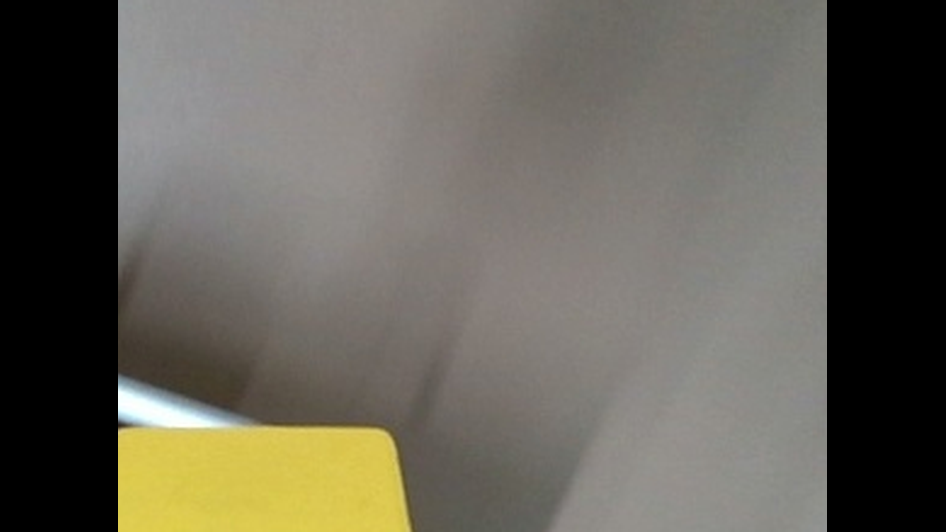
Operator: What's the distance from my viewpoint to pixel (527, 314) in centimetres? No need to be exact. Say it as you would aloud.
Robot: fifty-one centimetres
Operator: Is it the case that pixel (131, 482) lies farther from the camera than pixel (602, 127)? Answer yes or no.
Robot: no
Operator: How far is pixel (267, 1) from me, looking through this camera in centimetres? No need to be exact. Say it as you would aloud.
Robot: forty-four centimetres
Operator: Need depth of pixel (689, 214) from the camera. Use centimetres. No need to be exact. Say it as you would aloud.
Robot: fifty-one centimetres
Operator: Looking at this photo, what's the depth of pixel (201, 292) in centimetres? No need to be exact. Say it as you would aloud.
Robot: forty-seven centimetres
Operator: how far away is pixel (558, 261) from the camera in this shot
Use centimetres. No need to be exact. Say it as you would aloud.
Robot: fifty centimetres
